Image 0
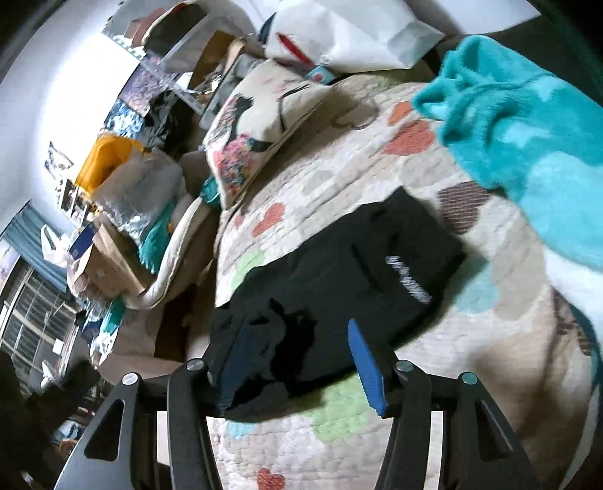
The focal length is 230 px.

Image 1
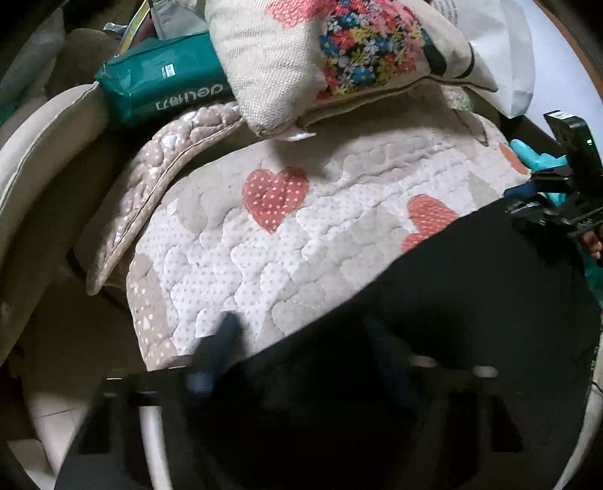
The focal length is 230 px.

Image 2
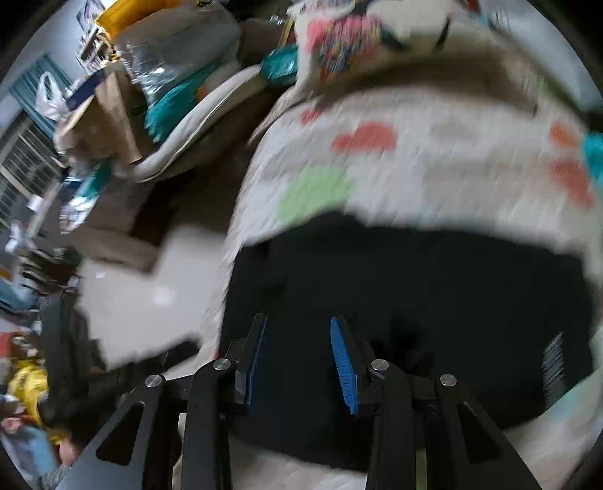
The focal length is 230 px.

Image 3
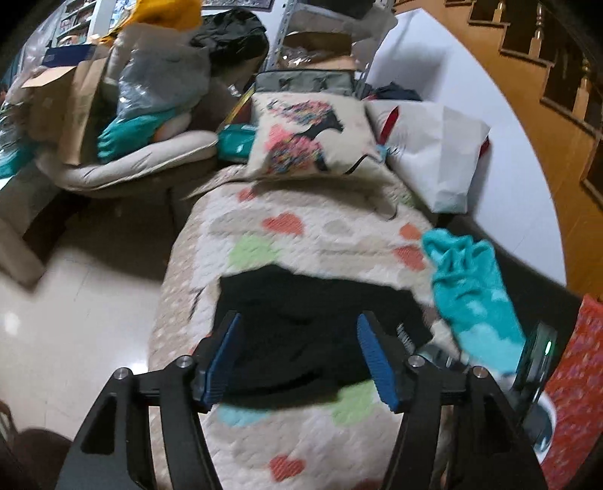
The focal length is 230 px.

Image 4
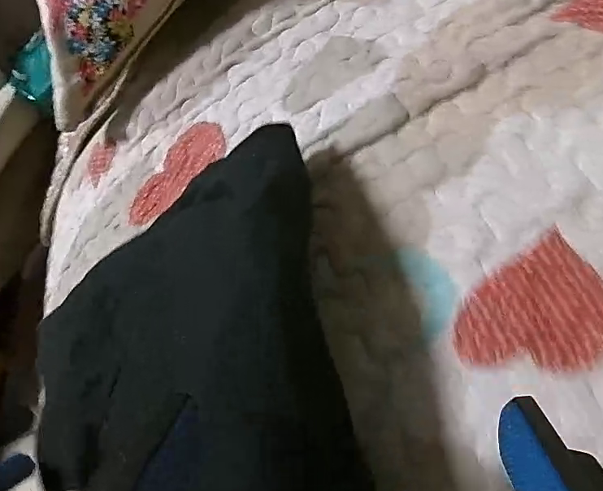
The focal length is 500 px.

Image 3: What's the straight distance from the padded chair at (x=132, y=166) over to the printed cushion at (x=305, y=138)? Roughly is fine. It comes to 0.45 meters.
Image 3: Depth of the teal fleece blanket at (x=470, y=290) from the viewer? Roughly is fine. That's 0.40 meters.
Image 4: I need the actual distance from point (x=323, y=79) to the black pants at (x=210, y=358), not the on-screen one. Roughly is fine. Around 0.20 meters, point to point.
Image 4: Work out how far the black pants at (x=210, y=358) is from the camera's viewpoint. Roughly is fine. Depth: 0.17 meters.
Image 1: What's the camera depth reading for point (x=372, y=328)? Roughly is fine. Maybe 0.11 meters.
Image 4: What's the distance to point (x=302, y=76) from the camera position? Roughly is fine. That's 0.32 meters.
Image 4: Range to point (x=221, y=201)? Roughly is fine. Estimated at 0.21 meters.
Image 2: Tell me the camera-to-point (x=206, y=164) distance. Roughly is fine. Close to 1.21 meters.
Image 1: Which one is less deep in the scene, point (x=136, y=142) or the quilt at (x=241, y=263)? That would be the quilt at (x=241, y=263).
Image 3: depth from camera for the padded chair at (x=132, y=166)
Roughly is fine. I'd estimate 0.44 meters.
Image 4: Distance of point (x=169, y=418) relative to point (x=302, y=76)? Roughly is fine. Somewhere around 0.26 meters.
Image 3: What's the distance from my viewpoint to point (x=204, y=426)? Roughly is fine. Estimated at 0.22 meters.
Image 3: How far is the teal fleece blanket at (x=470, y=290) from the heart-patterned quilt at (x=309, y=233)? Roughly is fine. About 0.39 meters, straight-line.
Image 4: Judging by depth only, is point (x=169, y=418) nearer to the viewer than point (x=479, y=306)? Yes.
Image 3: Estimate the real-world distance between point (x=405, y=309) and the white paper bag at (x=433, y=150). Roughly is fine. That's roughly 0.49 meters.
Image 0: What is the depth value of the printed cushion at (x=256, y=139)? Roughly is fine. Its depth is about 0.46 meters.
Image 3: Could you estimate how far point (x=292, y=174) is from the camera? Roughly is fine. Close to 0.54 meters.
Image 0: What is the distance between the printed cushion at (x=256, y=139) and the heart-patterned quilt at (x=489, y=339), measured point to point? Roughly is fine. approx 0.52 meters
